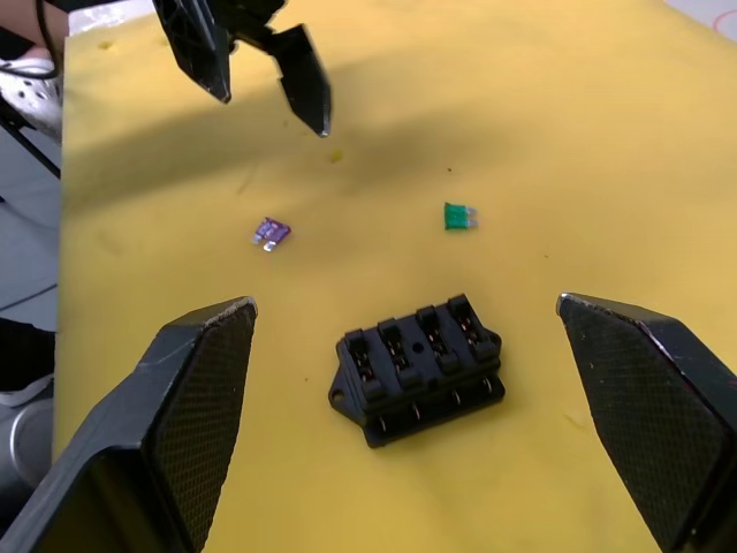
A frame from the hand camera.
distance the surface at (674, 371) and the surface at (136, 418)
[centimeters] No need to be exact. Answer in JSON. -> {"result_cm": 8}
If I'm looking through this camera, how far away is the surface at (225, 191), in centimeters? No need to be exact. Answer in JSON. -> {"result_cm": 29}
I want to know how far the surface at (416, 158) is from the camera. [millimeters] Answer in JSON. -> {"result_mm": 296}
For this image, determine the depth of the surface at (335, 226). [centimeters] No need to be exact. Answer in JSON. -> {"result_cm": 26}
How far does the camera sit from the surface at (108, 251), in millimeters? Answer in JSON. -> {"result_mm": 267}
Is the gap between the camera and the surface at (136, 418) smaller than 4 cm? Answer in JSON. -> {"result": false}
